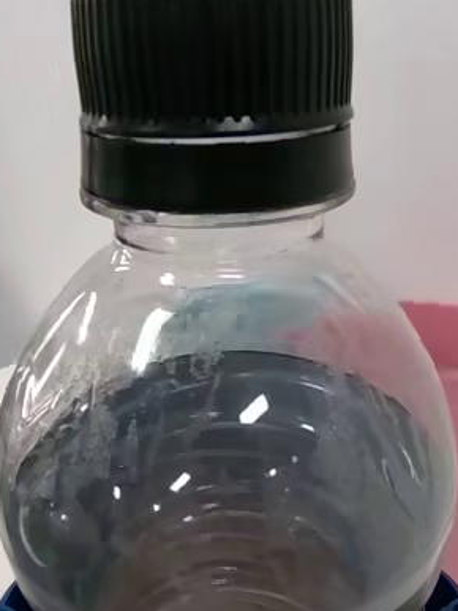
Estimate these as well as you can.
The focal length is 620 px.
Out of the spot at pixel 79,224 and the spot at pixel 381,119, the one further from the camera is the spot at pixel 79,224.
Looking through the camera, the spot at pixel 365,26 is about 51 centimeters away.
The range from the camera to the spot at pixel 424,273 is 53 centimeters.
